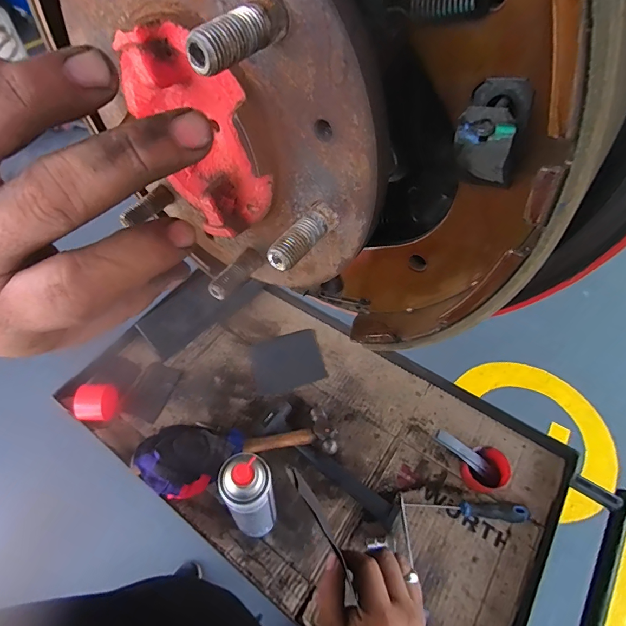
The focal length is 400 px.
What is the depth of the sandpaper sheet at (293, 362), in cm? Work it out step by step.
Opposite edges: (252, 373), (321, 353)
Actual span: about 14.6 cm
Apparent span = sqrt((321 - 252)^2 + (373 - 353)^2) = 72 px
Depth = focal length * actual span / apparent span = 400 * 14.6 / 72 = 81.1 cm
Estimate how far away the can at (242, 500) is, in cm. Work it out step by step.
Opposite edges: (241, 452), (253, 538)
Actual span: about 12.0 cm
Apparent span = sqrt((253 - 241)^2 + (538 - 452)^2) = 87 px
Depth = focal length * actual span / apparent span = 400 * 12.0 / 87 = 55.2 cm
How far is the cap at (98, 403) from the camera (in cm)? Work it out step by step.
Opposite edges: (71, 403), (118, 403)
Actual span: about 8.6 cm
Apparent span = 118 - 71 = 47 px
Depth = focal length * actual span / apparent span = 400 * 8.6 / 47 = 73.2 cm
